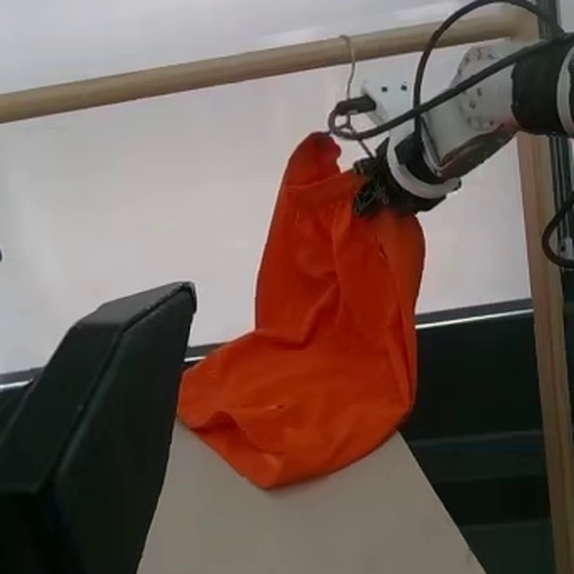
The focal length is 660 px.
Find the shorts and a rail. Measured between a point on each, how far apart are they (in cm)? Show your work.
Shorts: pixel (317, 329), depth ≈ 67.0 cm
Rail: pixel (151, 80), depth ≈ 66.6 cm
Gap across the image ≈ 30.4 cm
Depth gap = 67.0 - 66.6 = 0.4 cm
Straight-line distance = sqrt(gap across the image^2 + depth gap^2) = sqrt(30.4^2 + 0.4^2) = 30.4 cm
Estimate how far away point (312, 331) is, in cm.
66.9
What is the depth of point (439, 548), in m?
0.411
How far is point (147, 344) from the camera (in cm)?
8.4
